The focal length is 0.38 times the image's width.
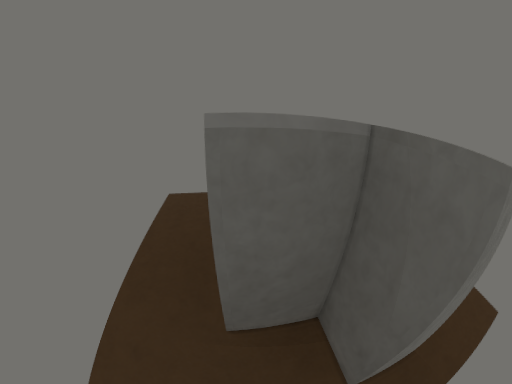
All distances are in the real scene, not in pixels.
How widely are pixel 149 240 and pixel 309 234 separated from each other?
3732mm

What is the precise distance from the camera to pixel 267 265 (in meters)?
1.777

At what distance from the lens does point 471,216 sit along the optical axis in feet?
1.884

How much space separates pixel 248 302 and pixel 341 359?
1416 mm

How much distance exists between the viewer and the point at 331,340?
1.925 meters

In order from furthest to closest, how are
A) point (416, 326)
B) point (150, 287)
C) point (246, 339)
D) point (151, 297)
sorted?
point (150, 287) > point (151, 297) > point (246, 339) > point (416, 326)

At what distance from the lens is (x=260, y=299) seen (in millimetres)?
1981

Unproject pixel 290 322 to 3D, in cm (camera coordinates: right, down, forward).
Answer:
(48.4, 183.2, 232.1)

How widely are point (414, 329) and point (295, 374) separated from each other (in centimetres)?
155.7

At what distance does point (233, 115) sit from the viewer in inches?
48.33

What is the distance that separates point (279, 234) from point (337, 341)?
1682 mm

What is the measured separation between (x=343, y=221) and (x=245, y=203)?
95.6 centimetres

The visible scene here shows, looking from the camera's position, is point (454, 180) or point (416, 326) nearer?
point (454, 180)

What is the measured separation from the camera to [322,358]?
1756mm

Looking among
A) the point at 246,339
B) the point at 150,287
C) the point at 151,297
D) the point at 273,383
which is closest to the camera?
the point at 273,383

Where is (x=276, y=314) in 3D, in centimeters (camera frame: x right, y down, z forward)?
(26.1, 155.9, 216.7)

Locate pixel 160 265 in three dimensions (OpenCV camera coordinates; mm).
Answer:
(-1816, 1398, 3270)

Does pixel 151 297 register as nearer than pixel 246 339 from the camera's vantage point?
No

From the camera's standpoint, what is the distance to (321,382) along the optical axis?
1440 mm

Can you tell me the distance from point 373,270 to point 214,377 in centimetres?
210.8

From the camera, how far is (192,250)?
12.395 ft

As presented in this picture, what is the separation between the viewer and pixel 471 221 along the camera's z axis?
0.572m

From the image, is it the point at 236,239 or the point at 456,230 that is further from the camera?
the point at 236,239
